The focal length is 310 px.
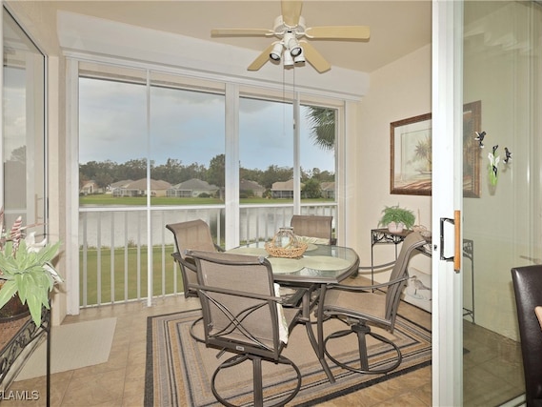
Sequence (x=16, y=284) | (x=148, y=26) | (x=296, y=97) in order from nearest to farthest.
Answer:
1. (x=16, y=284)
2. (x=148, y=26)
3. (x=296, y=97)

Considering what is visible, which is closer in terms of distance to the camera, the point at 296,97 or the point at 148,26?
the point at 148,26

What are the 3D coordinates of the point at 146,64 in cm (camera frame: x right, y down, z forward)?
(-134, -150, 341)

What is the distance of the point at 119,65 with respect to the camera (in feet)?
11.0

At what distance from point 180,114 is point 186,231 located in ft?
5.63

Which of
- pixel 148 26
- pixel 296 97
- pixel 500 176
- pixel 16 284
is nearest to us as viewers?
pixel 16 284

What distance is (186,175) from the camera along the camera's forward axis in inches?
151

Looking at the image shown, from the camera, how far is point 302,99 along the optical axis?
4346mm

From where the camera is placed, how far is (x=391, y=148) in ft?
13.1

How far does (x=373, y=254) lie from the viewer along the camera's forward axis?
428cm

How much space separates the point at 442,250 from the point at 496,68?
3.28 ft

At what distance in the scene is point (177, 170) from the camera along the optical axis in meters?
3.78

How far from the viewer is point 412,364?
2270 millimetres

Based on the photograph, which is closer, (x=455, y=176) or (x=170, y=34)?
(x=455, y=176)

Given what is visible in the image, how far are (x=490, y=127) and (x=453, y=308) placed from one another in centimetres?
89

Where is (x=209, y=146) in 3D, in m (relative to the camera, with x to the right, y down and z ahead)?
(-0.76, -0.70, 3.89)

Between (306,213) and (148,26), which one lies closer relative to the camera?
(148,26)

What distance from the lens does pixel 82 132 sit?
132 inches

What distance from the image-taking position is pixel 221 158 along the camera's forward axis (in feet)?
12.9

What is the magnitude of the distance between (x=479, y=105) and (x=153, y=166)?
10.5 feet

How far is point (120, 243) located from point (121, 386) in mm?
2036

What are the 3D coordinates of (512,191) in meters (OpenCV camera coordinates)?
(1.30, -0.07, 1.66)

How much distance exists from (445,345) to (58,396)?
2239mm
